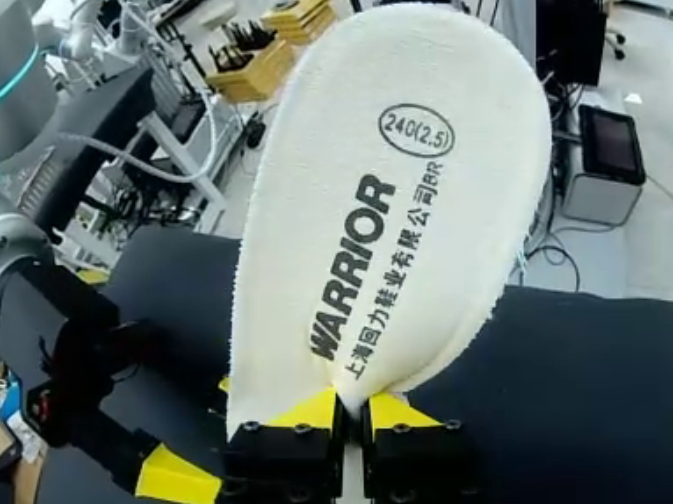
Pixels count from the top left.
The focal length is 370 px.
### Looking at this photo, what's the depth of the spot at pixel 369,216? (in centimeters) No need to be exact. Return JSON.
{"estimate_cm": 9}

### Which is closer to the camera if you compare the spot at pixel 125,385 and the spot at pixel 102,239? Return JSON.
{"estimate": "spot at pixel 125,385"}

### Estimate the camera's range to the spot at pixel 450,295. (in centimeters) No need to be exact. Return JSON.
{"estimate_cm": 9}

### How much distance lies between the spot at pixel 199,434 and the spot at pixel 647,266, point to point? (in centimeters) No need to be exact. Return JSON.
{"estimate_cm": 126}

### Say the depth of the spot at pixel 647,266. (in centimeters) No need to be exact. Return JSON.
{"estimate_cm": 87}

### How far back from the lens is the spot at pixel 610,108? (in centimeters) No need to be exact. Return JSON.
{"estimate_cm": 87}

